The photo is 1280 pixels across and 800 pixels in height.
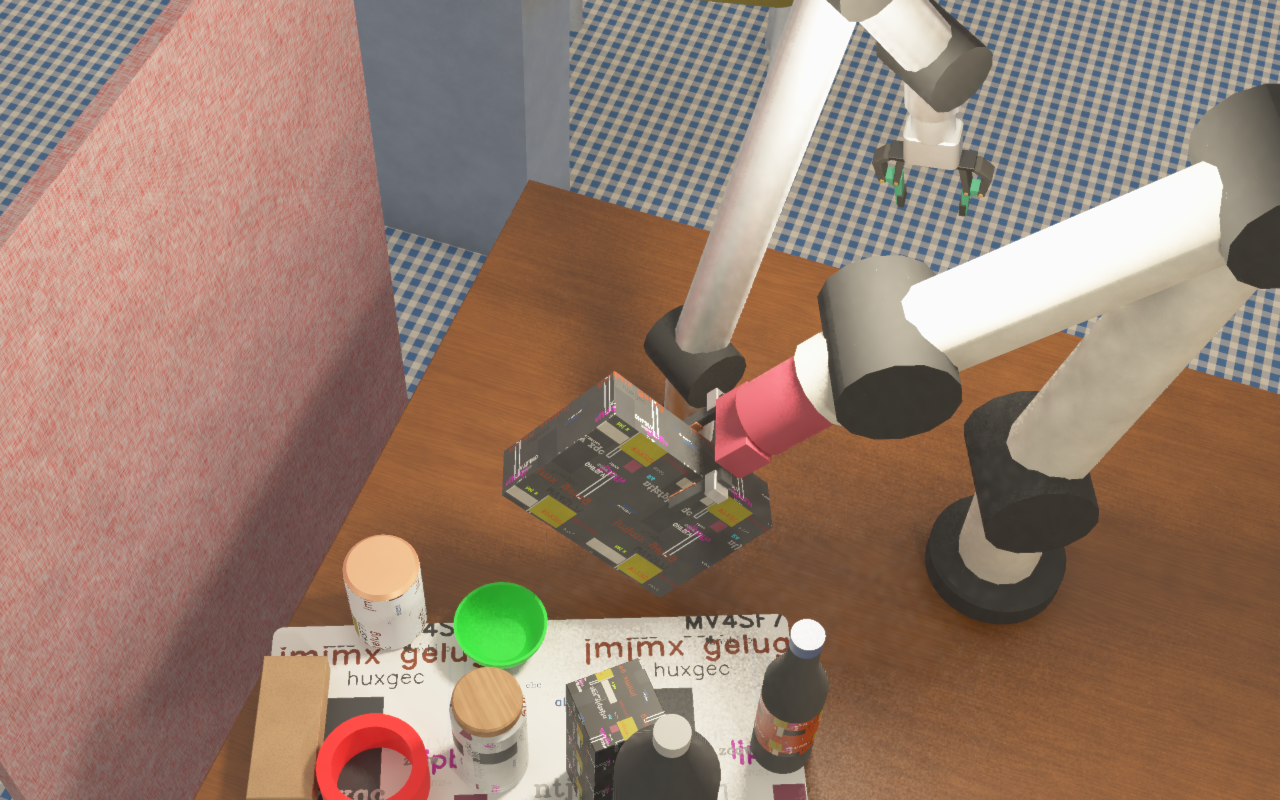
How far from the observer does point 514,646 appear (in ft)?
5.521

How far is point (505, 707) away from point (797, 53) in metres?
0.630

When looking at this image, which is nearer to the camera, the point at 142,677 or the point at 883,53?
the point at 883,53

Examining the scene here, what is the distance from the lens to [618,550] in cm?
161.5

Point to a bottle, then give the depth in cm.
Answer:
(791, 702), 149.8 cm

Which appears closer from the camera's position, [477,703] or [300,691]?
[477,703]

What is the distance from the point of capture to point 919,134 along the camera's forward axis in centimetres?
161.5

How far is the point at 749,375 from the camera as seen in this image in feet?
6.232

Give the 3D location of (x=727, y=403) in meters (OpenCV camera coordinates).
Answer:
(0.081, 0.003, 1.536)

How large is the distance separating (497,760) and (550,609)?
222 millimetres

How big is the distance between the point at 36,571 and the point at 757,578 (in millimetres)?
722

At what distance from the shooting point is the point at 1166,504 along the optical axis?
5.956ft

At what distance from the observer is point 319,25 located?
1.873 m

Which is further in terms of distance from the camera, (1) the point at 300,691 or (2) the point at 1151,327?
(1) the point at 300,691

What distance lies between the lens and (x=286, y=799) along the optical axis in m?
1.554

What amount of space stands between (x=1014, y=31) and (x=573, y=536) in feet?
6.569

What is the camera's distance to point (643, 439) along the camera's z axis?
4.953 ft

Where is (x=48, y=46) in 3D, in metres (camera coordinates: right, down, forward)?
(-1.109, -0.662, 3.118)
